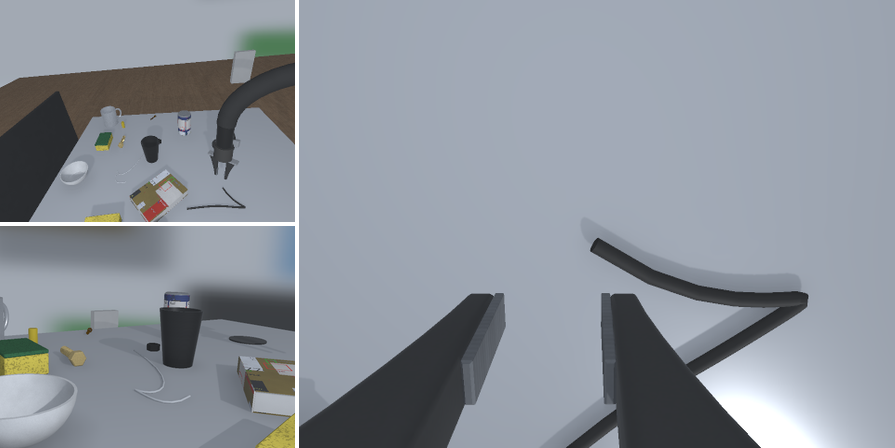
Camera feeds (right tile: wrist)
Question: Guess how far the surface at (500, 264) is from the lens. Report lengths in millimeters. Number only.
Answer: 170

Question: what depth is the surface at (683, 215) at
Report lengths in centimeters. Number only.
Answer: 16.9

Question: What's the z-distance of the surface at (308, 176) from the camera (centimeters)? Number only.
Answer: 15.5

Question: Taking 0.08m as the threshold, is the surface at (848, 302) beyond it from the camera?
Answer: Yep

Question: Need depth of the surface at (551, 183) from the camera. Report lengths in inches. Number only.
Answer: 6.4

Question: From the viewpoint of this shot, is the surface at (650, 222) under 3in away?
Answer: Nope

